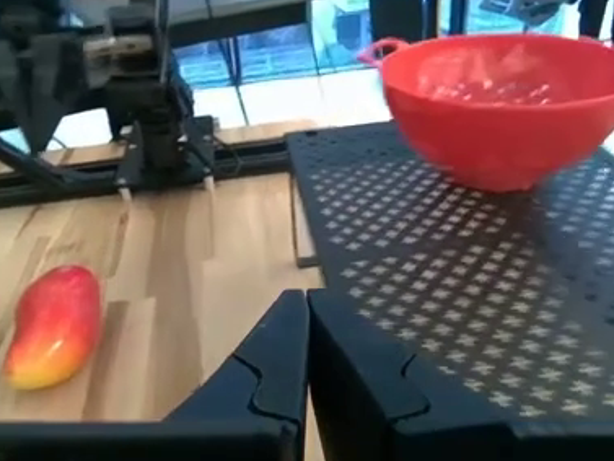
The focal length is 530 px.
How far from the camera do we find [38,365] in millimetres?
371

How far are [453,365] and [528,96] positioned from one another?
8.56 inches

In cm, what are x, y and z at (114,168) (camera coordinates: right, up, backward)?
(-26.4, 8.5, -70.0)

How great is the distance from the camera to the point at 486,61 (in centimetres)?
37.0

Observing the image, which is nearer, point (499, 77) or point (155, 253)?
point (499, 77)

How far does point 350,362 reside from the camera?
0.07 m

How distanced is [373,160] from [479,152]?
99 mm

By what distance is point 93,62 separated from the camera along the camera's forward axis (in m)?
0.37

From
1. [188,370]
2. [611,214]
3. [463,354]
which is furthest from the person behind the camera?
[188,370]

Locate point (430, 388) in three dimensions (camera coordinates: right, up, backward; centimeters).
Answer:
(1.5, -1.9, -6.7)

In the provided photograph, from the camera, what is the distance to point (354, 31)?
3.60 metres

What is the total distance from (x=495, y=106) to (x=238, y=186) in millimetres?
427

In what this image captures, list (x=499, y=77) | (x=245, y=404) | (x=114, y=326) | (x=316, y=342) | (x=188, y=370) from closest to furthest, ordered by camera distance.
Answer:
(x=245, y=404), (x=316, y=342), (x=499, y=77), (x=188, y=370), (x=114, y=326)

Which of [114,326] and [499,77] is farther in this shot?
[114,326]

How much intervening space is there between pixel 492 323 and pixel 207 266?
334 mm

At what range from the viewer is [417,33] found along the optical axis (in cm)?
343.4

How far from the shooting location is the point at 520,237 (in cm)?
29.8

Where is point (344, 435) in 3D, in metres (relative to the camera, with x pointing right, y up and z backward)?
(0.005, -0.029, -0.077)

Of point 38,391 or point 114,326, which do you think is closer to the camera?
point 38,391

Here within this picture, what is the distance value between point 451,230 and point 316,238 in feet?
0.25

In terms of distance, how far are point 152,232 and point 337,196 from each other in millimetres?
306

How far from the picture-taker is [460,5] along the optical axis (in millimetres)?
3421

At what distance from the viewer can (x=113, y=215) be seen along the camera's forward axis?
615mm
